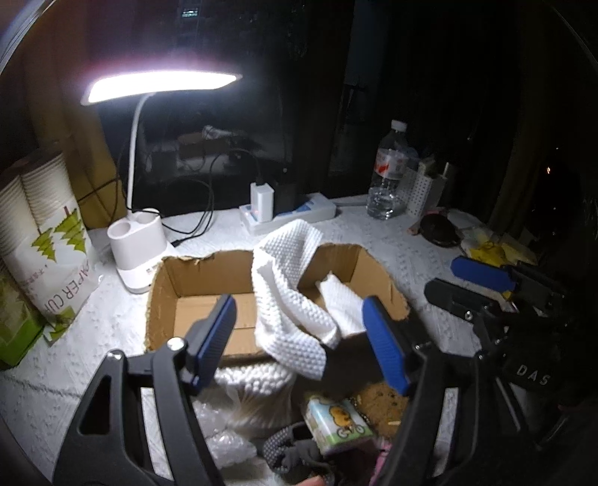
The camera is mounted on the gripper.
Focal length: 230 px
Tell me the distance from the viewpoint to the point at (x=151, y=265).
The point at (x=151, y=265) sits about 11.6 in away.
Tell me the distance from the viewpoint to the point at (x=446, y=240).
The point at (x=446, y=240) sits about 16.5 in away.
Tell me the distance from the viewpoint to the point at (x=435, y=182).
The point at (x=435, y=182) sits about 18.5 in away.
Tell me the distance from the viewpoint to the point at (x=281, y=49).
The point at (x=281, y=49) sits about 13.5 in away.
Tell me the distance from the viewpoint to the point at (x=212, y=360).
The point at (x=212, y=360) sits about 3.2 in away.
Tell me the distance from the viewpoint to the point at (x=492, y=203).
The point at (x=492, y=203) sits about 26.1 in away.
